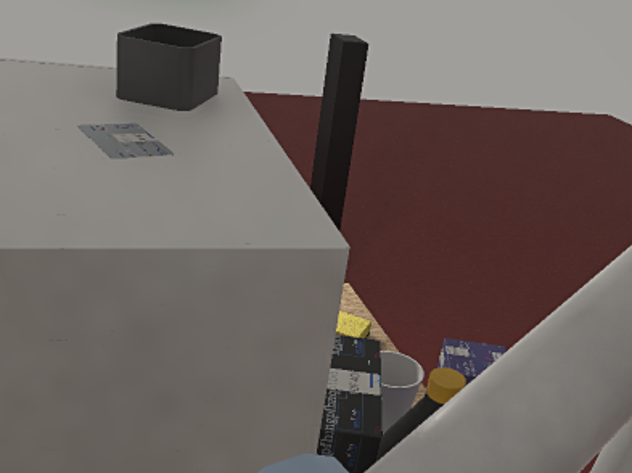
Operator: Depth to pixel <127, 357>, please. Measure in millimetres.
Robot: 504
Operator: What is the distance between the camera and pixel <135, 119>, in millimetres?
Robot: 717
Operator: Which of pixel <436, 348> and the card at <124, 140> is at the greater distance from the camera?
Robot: pixel <436, 348>
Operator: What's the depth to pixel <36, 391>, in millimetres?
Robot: 497
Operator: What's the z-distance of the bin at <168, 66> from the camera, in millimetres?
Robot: 747
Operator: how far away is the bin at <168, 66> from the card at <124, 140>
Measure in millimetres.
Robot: 126
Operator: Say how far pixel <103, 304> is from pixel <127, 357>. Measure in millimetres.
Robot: 44
